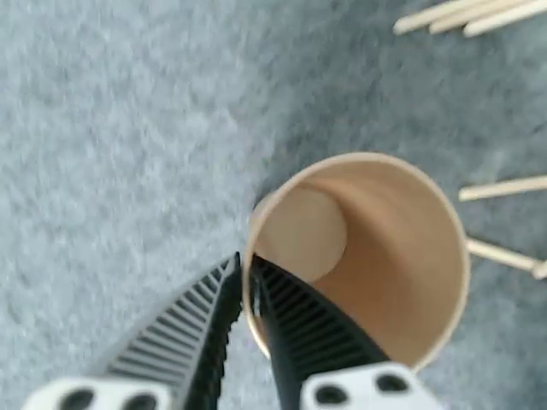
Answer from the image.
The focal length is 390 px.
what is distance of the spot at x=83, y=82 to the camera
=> 20 cm
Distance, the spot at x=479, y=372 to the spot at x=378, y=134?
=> 15 cm
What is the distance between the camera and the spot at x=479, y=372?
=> 22 cm
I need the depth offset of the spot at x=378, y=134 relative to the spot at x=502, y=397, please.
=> -4 cm
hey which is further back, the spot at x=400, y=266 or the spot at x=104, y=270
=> The spot at x=104, y=270
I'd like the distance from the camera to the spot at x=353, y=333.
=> 9 cm
